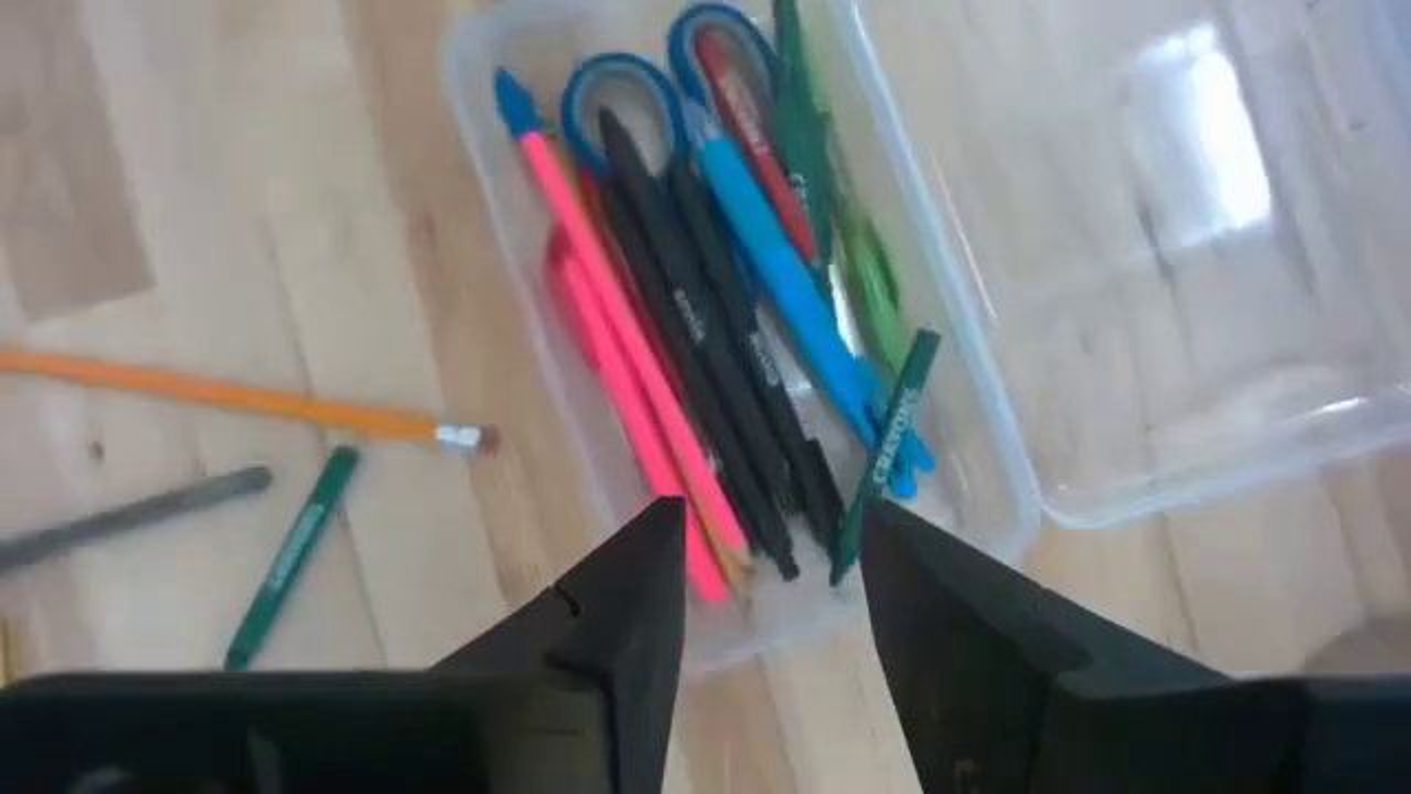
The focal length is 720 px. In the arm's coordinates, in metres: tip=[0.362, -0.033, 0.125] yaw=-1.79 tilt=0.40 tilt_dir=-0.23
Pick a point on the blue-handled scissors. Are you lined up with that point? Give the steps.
Blue-handled scissors: at (660, 80)
Where the gripper would land: (741, 477)
Error right in the picture ≈ -0.027 m
Error up in the picture ≈ 0.136 m
Picture right, in the arm's axes = (cos(yaw), sin(yaw)) = (cos(-1.79), sin(-1.79)) = (-0.217, -0.976)
Picture up, in the arm's axes = (-sin(yaw), cos(yaw)) = (0.976, -0.217)
Move = error right · picture right + error up · picture up = -0.027 · (-0.217, -0.976) + 0.136 · (0.976, -0.217) = (0.139, -0.003) m
Target = tip + move = (0.362, -0.033) + (0.139, -0.003) = (0.501, -0.036) m
Distance to move = √(0.139² + (-0.003)²) = 0.139 m
Lined up (within 0.02 m)? 0.139 ≥ 0.02, so no
